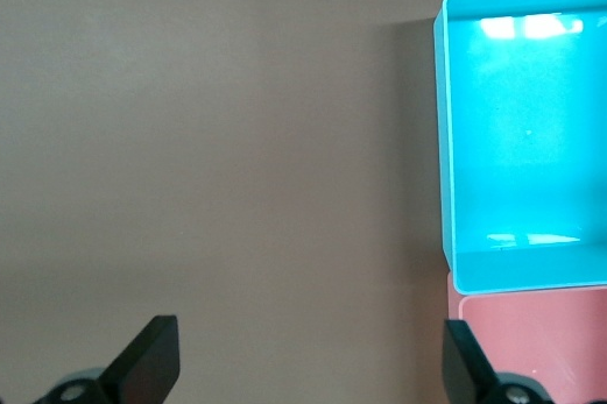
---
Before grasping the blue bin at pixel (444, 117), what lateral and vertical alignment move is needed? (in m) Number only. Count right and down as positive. (0.127, -0.073)
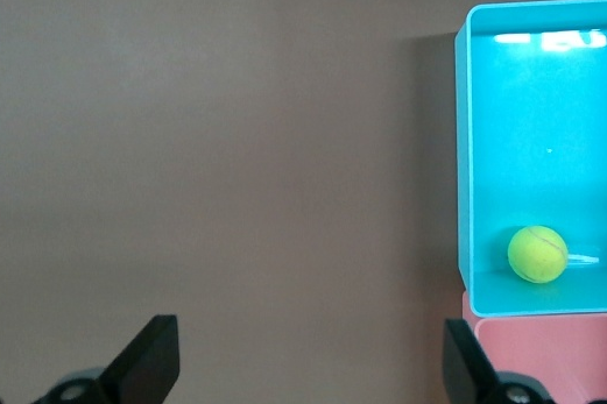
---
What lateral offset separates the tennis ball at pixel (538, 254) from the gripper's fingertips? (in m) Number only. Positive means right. 0.239
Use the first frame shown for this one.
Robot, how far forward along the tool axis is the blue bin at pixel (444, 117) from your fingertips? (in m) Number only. 0.353
